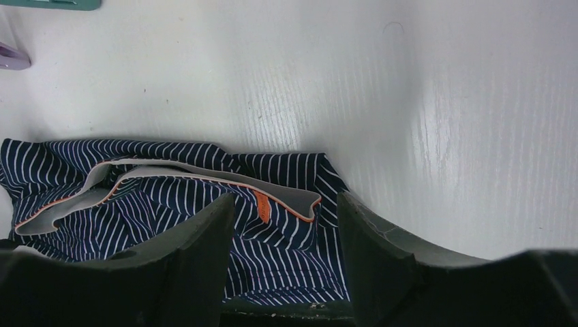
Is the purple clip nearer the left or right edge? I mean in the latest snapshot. left
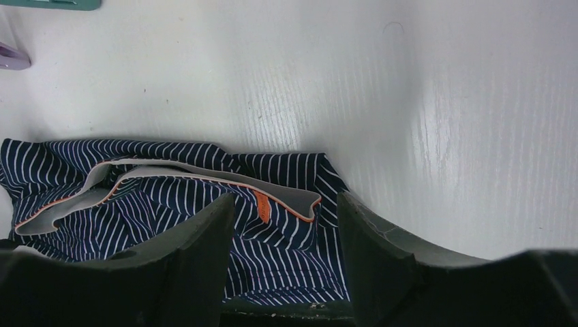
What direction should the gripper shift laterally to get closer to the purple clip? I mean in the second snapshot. left
